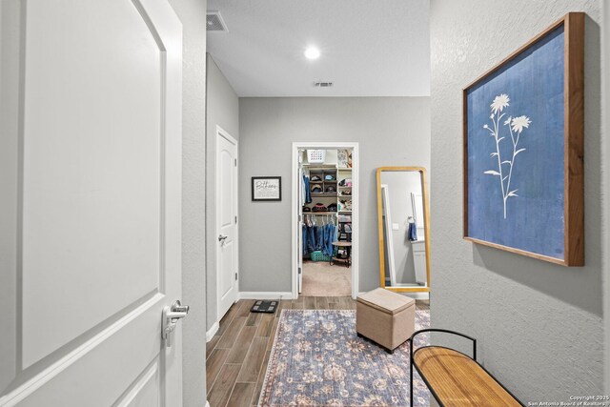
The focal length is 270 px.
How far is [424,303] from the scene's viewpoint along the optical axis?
11.2ft

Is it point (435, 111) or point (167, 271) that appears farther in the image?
point (435, 111)

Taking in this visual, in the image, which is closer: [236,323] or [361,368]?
[361,368]

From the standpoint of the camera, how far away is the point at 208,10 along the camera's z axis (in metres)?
1.94

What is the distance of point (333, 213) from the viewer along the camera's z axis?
19.5 ft

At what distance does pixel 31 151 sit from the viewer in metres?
0.45

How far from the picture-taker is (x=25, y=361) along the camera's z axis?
43 cm

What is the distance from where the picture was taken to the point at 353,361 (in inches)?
85.9

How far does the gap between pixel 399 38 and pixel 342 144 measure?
1454 mm

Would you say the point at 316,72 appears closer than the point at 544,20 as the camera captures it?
No

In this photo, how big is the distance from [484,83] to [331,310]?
2807mm

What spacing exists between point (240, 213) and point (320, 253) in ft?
8.94

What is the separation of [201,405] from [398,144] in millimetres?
3371

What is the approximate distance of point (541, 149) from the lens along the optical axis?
0.76 meters

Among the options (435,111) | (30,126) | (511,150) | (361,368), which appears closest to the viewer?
(30,126)

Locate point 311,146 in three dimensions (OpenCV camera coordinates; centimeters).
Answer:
(8, -76, 357)

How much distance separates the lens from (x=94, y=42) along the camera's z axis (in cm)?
58

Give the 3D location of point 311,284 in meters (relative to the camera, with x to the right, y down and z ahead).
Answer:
(0.10, 1.28, 4.23)

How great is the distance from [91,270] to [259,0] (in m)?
2.03

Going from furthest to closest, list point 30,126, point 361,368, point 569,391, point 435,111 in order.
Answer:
point 361,368
point 435,111
point 569,391
point 30,126

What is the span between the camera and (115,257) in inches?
25.7

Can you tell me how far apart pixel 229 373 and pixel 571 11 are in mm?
2574

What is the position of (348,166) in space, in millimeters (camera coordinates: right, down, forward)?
(936, -802, 5785)
